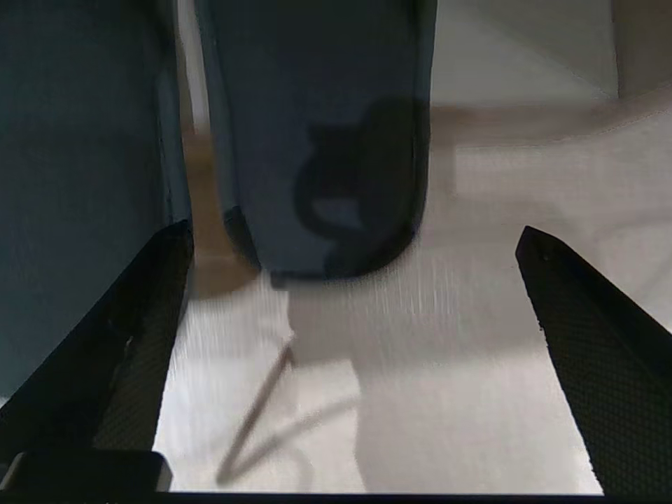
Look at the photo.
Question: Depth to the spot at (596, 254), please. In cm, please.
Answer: 27.0cm

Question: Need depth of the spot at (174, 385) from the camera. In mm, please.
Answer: 232mm

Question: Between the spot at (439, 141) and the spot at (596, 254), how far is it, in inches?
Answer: 4.6in

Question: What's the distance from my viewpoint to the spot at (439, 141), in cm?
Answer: 25.5cm

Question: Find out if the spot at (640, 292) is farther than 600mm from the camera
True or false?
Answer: false

